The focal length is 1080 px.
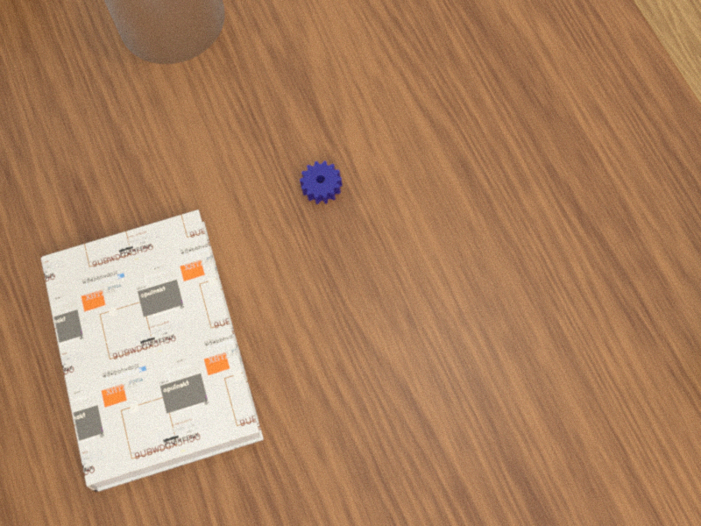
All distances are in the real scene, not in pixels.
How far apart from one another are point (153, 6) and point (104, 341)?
0.814ft

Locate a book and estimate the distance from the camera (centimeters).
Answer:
(148, 351), 74.2 centimeters

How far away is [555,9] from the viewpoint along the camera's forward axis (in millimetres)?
854

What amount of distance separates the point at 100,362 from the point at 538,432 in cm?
30.3

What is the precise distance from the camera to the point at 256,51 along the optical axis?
85.8 cm

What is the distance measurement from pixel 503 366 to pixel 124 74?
14.96 inches

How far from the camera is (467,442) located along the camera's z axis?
2.374ft

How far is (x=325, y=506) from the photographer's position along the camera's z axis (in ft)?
2.341

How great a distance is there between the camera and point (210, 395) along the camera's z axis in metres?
0.727

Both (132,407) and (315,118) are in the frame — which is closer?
(132,407)

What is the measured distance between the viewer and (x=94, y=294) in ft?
2.500

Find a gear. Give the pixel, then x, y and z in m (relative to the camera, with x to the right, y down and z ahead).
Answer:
[318,176], at (-0.024, -0.064, 0.800)

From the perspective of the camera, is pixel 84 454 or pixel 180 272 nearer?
pixel 84 454

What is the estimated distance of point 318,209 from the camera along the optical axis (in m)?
0.799

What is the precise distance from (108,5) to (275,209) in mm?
202

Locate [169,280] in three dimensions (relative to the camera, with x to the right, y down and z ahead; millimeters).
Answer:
(-128, 13, 762)

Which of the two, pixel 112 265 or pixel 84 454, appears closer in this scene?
pixel 84 454

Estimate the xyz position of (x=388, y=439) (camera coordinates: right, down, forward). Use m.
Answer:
(0.026, 0.119, 0.728)

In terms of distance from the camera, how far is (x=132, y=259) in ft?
2.527
